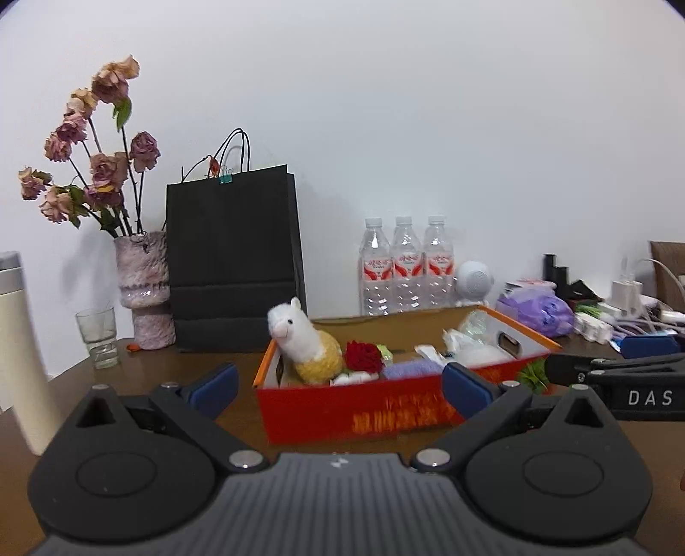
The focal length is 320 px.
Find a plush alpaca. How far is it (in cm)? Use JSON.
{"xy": [315, 352], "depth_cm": 38.6}
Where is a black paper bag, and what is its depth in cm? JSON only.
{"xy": [234, 248], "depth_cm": 52.8}
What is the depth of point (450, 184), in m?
0.618
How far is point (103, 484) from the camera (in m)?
0.040
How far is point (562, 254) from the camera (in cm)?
64.5
